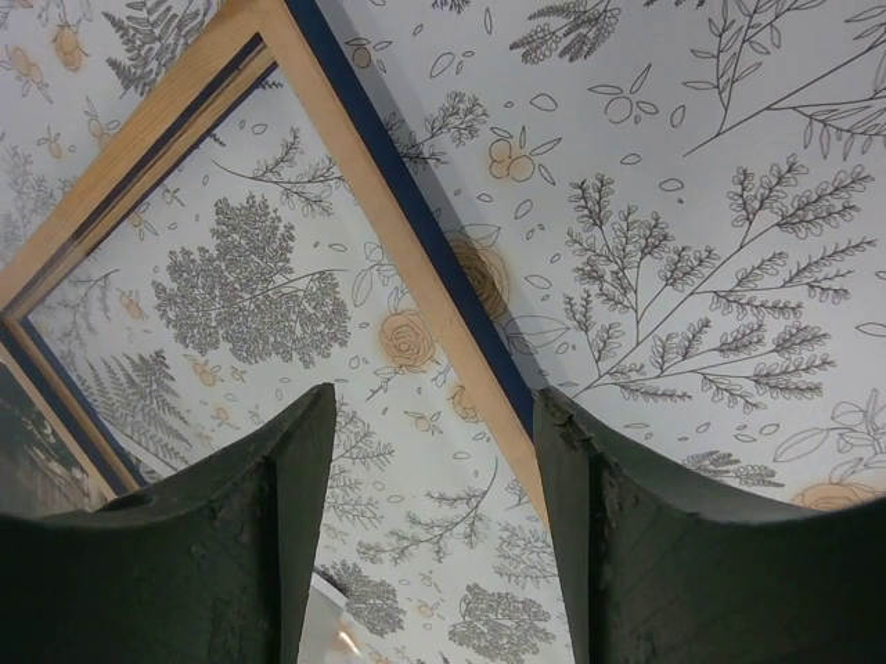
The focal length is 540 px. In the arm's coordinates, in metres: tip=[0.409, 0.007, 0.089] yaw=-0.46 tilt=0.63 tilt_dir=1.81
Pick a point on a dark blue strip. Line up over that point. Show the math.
Dark blue strip: at (490, 339)
Going straight down, the gripper lands at: (516, 306)
Error right in the image ≈ -0.008 m
Error up in the image ≈ -0.013 m
Image right, in the arm's axes = (cos(yaw), sin(yaw)) = (cos(-0.46), sin(-0.46)) = (0.896, -0.444)
Image up, in the arm's axes = (-sin(yaw), cos(yaw)) = (0.444, 0.896)
Move = error right × image right + error up × image up = -0.008 × (0.896, -0.444) + (-0.013) × (0.444, 0.896) = (-0.013, -0.008) m
Goal = tip + move = (0.409, 0.007) + (-0.013, -0.008) = (0.396, -0.001) m
Distance to move = √((-0.013)² + (-0.008)²) = 0.015 m
Lined up before the move (within 0.02 m)? 0.015 < 0.02, so yes
